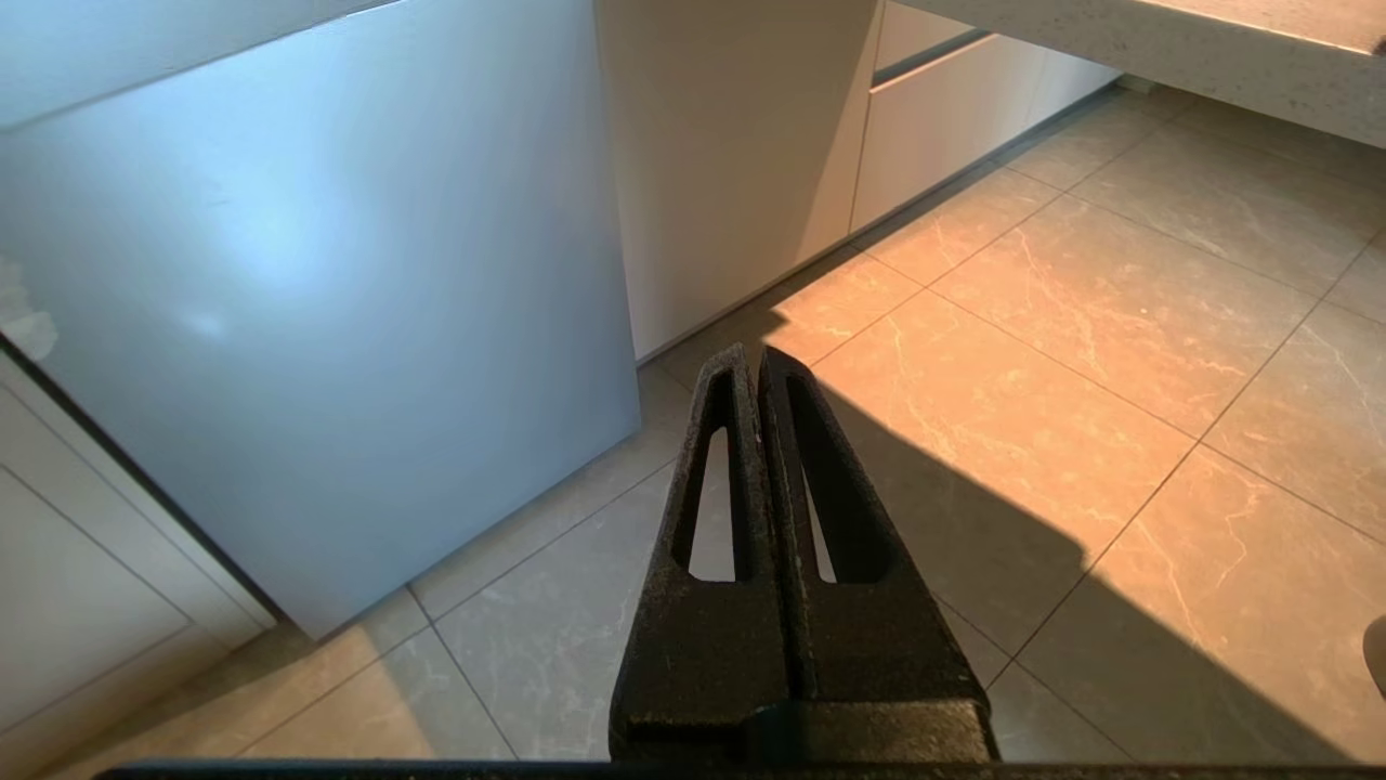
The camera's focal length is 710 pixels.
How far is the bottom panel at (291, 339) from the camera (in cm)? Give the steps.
True span ≈ 59.6 cm
Edge pixels: (83, 408), (617, 233)
Span in pixels = √((617 − 83)² + (408 − 233)²) = 562 px
Distance = focal length × true span / span in pixels = 710 × 59.6 / 562 = 75.3 cm
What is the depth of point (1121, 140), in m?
1.919
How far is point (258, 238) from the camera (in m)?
0.658
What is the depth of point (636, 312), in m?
1.185
